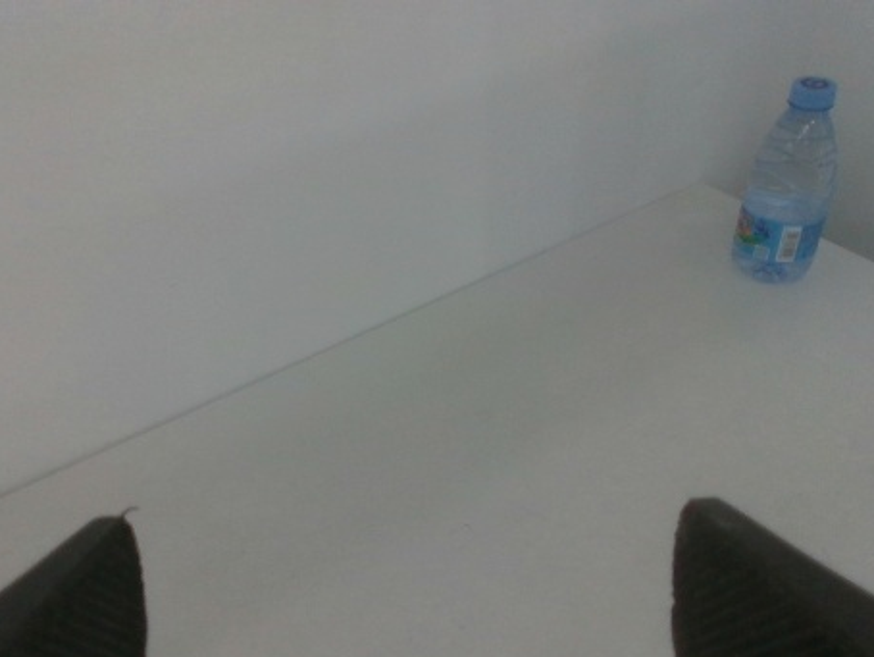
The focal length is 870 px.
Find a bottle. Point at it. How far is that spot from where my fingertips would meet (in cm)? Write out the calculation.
Where the fingertips would meet: at (410, 574), depth ~ 11.9 cm
Bottle: at (790, 191), depth ~ 66.9 cm
Forward = object depth - fingertip depth = 66.9 - 11.9 = 55.0 cm
Right of the fingertips ~ 30.8 cm
Down from the fingertips ~ -15.0 cm
Distance = sqrt(forward**2 + right**2 + down**2) = sqrt(55.0**2 + 30.8**2 + (-15.0)**2) = 64.8 cm
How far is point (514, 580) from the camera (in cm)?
53.6
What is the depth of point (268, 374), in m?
0.701
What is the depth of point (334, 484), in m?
0.617
